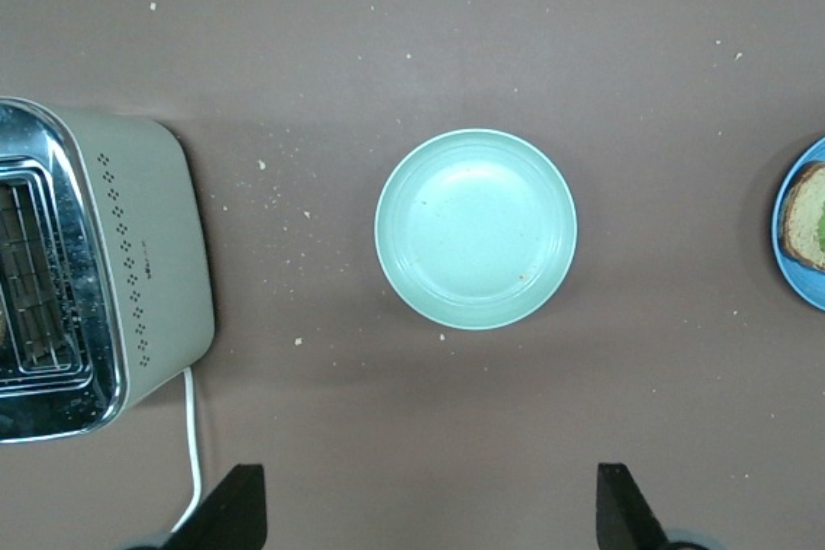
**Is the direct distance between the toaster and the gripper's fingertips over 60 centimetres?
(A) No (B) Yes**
(A) No

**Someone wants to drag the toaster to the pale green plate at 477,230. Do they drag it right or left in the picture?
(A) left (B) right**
(B) right

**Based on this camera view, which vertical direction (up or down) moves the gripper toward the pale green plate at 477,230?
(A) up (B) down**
(A) up

